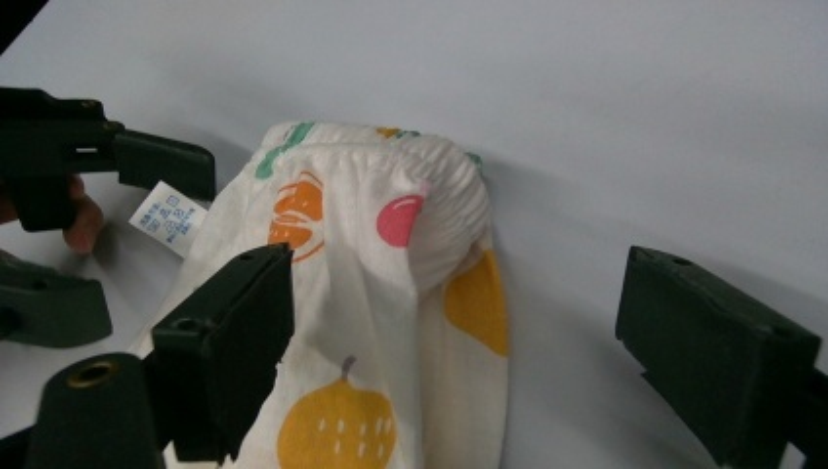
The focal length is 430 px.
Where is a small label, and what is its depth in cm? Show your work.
Location: (168, 217)
Endpoints: (157, 238), (184, 195)
Size in pixels = sqrt((184 - 157)^2 + (238 - 195)^2) = 51 px
Real size: about 2.0 cm
Distance = focal length * real size / size in pixels = 430 * 2.0 / 51 = 16.9 cm
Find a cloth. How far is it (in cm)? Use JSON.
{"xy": [387, 399], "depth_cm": 9.8}
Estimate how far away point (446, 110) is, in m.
0.17
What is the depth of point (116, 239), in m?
0.22
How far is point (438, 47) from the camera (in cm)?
18.8
